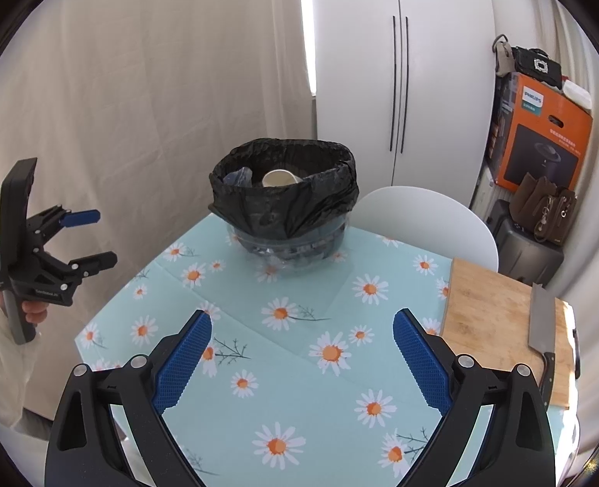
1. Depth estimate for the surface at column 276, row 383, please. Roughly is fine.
It's about 11 in away.
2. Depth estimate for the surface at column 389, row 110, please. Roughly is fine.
It's about 42 in away.
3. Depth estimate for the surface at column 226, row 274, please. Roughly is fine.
It's about 17 in away.
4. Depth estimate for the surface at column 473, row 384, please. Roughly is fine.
It's about 2 in away.
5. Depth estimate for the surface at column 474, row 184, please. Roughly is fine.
It's about 40 in away.
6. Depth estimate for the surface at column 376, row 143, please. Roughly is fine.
It's about 48 in away.
